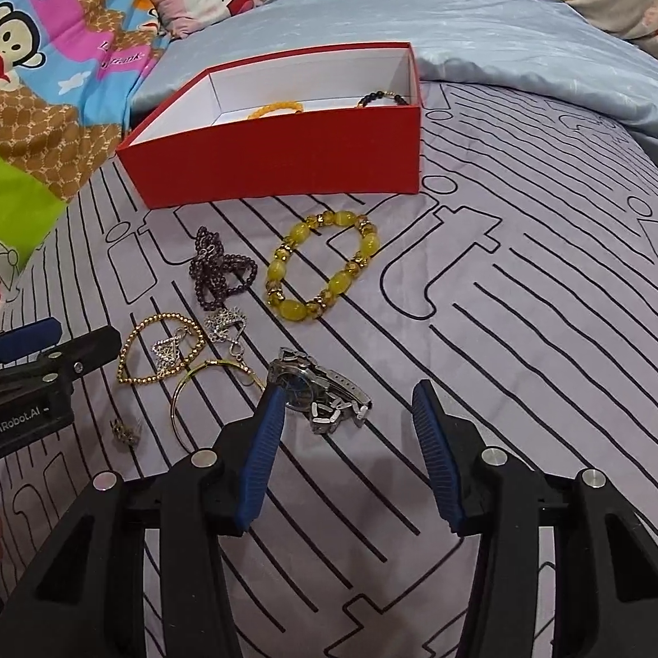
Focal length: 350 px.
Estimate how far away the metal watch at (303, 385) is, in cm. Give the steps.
Real size ~ 5.1 cm
Endpoints: (270, 362), (359, 426)
Apparent size = sqrt((359 - 270)**2 + (426 - 362)**2) = 110 px
Distance from the camera = focal length * real size / apparent size = 350 * 5.1 / 110 = 16.2 cm
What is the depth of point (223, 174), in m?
0.23
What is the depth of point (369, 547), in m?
0.12
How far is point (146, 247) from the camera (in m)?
0.23
